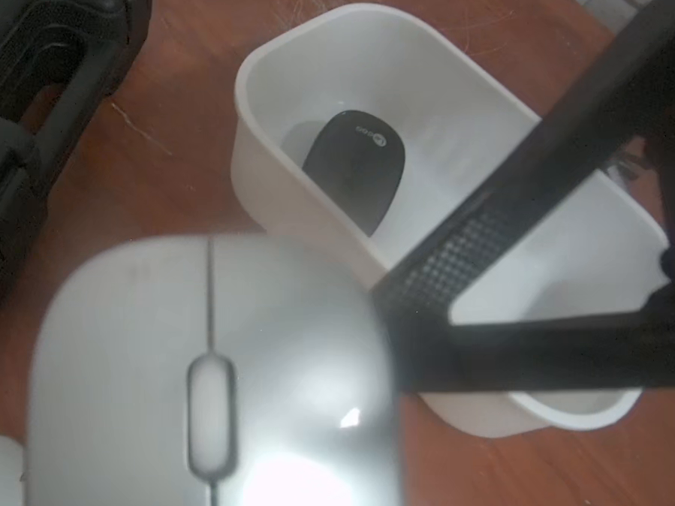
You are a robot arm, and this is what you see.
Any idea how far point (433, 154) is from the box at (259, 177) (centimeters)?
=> Straight line: 13.9 centimeters.
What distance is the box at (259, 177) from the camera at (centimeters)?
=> The depth is 28.3 centimeters.
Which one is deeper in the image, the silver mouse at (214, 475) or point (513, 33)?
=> Point (513, 33) is further.
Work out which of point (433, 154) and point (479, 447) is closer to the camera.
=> Looks like point (479, 447).
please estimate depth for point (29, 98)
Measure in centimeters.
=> 26.4 centimeters or so.
